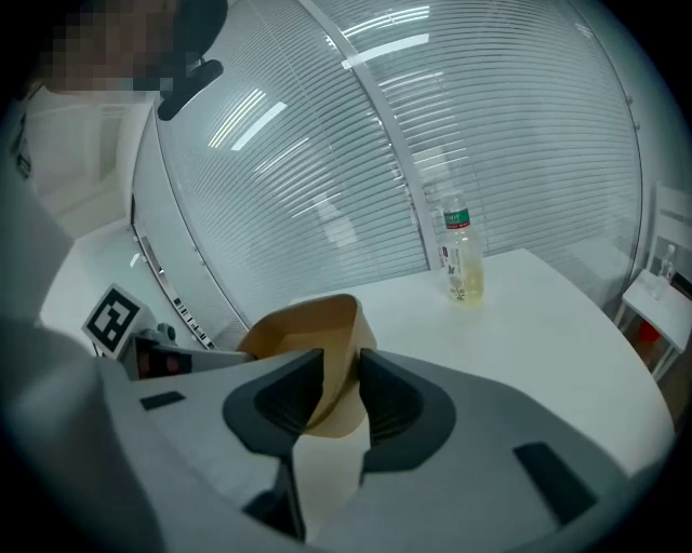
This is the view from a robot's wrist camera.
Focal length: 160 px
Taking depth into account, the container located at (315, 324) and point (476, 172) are 495 mm apart.
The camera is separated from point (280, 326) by 181 mm.
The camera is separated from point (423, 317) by 297 mm.
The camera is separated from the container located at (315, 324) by 165 mm.
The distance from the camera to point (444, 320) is 264 mm.
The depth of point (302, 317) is 167 mm.
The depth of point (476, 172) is 307 mm.
